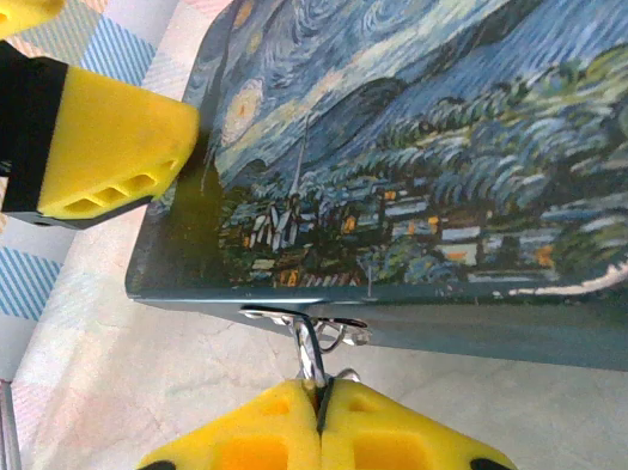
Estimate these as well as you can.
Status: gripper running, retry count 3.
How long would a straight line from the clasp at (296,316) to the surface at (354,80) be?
approximately 54 millimeters

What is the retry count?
The retry count is 3.

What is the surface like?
It is a pale covering with pastel patterned patches.

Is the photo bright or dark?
The photo is brightly lit.

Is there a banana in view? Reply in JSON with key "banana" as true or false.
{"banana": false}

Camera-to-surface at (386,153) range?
approximately 88 millimeters

